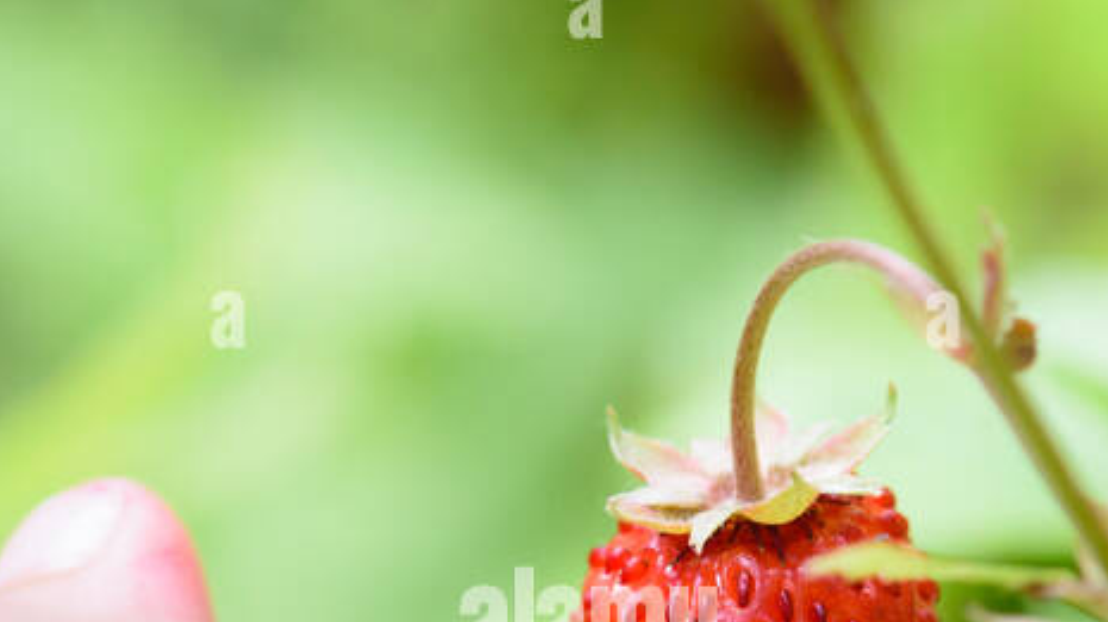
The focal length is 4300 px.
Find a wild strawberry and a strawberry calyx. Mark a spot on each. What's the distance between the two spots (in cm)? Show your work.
Wild strawberry: at (756, 606), depth ≈ 16.6 cm
Strawberry calyx: at (716, 482), depth ≈ 16.8 cm
Difference in the image plane ≈ 0.5 cm
Depth difference = 16.8 - 16.6 = 0.2 cm
Distance = sqrt(difference in the image plane^2 + depth difference^2) = sqrt(0.5^2 + 0.2^2) = 0.5 cm
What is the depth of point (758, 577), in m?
0.166
